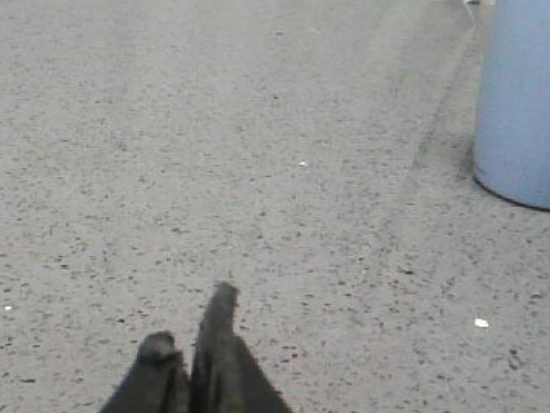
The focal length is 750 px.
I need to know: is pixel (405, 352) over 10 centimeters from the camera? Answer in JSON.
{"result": true}
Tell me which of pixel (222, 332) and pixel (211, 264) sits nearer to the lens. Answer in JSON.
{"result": "pixel (222, 332)"}
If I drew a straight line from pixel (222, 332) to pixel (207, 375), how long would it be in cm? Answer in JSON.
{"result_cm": 1.0}
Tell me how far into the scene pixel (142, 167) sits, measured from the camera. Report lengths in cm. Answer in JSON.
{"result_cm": 34.9}
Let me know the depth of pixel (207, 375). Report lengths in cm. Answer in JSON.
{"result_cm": 10.8}
